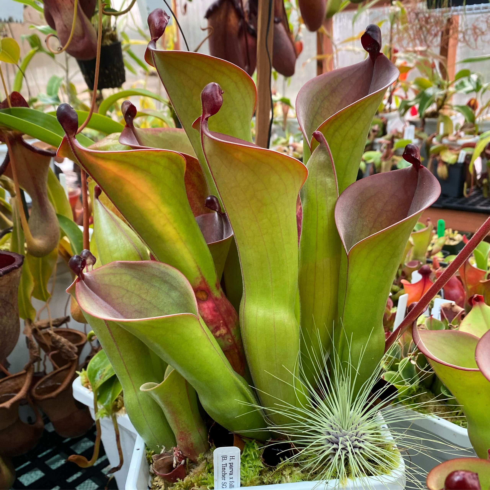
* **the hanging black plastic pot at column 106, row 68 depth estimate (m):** 1.035
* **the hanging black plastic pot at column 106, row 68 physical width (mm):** 75
